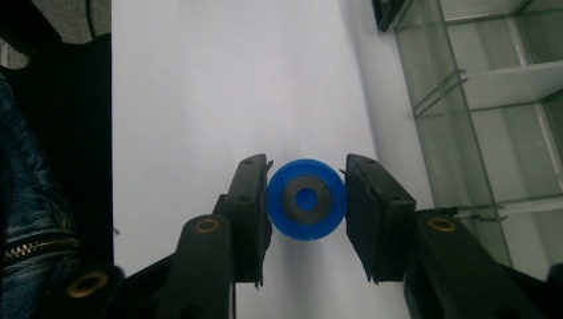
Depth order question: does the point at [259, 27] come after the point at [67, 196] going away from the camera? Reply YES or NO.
NO

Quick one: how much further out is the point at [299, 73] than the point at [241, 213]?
approximately 78 mm

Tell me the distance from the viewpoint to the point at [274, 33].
approximately 152 mm

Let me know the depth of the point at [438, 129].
approximately 119 mm

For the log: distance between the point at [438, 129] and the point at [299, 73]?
approximately 70 mm

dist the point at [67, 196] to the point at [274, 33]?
approximately 190 mm

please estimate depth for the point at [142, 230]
approximately 133 mm

